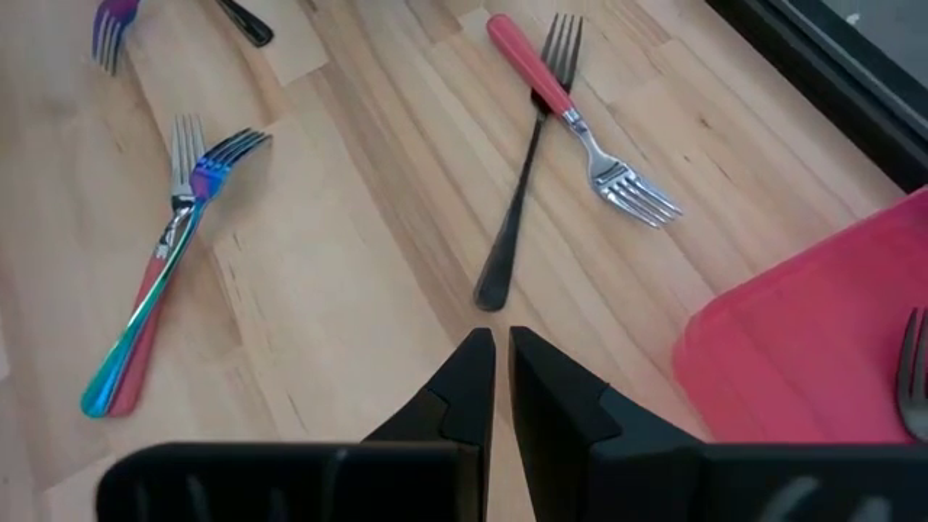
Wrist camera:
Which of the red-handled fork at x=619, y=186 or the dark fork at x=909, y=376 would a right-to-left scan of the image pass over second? the red-handled fork
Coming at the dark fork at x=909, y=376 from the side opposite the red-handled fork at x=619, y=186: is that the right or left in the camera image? right
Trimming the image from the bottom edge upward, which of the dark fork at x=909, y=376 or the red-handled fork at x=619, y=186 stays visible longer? the red-handled fork
